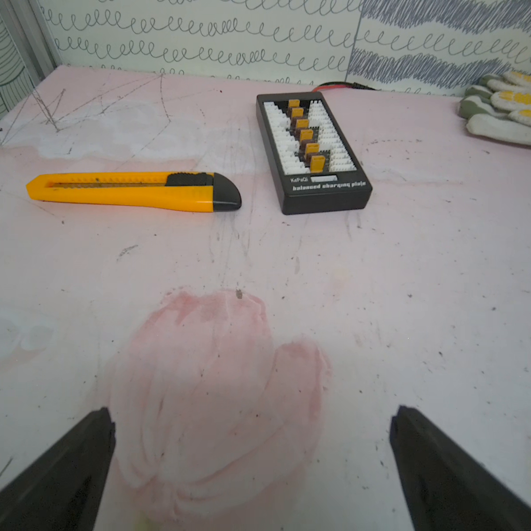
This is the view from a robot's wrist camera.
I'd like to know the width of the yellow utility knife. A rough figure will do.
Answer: 3 centimetres
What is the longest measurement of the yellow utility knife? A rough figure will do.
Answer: 16 centimetres
